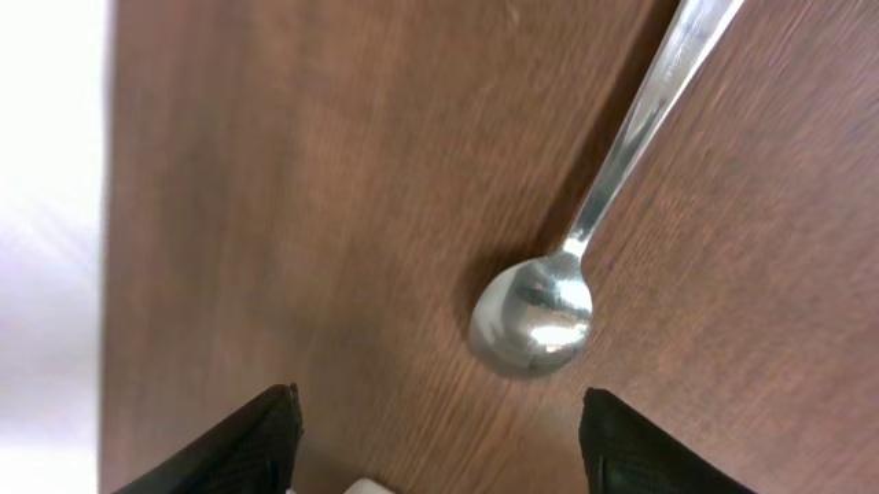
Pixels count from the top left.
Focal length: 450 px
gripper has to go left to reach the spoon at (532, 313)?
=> No.
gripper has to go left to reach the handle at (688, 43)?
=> No.
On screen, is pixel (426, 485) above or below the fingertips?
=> Below.
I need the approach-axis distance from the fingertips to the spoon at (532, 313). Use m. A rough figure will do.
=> Roughly 0.07 m.
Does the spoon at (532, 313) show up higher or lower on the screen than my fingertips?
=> Higher.
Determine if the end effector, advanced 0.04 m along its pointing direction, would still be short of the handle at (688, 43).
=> Yes.
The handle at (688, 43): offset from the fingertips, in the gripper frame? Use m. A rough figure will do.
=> 0.07 m to the right / 0.07 m up / 0.07 m forward.
